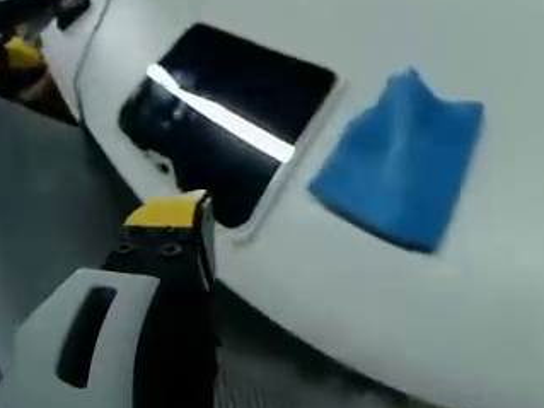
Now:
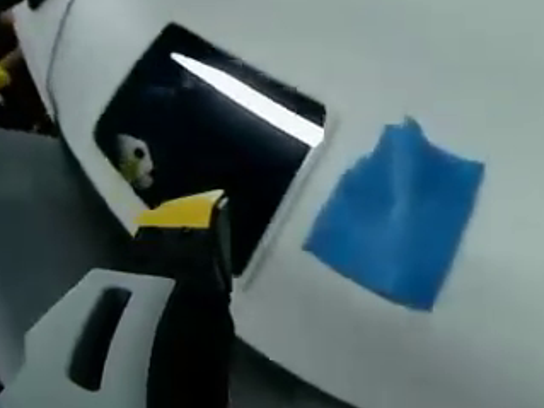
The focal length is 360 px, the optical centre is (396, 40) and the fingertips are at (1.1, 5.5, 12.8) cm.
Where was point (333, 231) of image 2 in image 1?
[337, 174]
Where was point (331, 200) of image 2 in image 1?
[336, 147]
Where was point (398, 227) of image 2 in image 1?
[398, 166]
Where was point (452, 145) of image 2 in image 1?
[452, 94]
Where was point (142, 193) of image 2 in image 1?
[159, 166]
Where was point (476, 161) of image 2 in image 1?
[475, 102]
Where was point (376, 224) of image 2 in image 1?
[378, 164]
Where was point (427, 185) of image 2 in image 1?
[426, 126]
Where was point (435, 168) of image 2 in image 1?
[435, 110]
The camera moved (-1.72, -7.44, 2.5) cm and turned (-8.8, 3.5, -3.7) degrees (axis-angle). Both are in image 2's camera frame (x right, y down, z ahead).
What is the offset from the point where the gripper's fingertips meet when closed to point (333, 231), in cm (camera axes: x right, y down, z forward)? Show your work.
Same point in image 1: (337, 174)
Lens distortion: too large to triangulate
Depth: about 21.2 cm
Right of the camera: about -4.1 cm
Down from the camera: about 12.6 cm
From the fingertips = (right, down, depth) - fingertips = (-4.1, 12.6, 21.2) - (1.1, 5.5, 12.8) = (-5.2, 7.1, 8.4) cm
Between the fingers? no
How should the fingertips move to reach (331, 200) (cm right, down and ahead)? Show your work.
Same point in image 1: (336, 147)
Lens distortion: too large to triangulate
Depth: about 22.8 cm
Right of the camera: about -4.4 cm
Down from the camera: about 11.0 cm
From the fingertips = (right, down, depth) - fingertips = (-4.4, 11.0, 22.8) - (1.1, 5.5, 12.8) = (-5.5, 5.5, 10.0) cm
Between the fingers? no
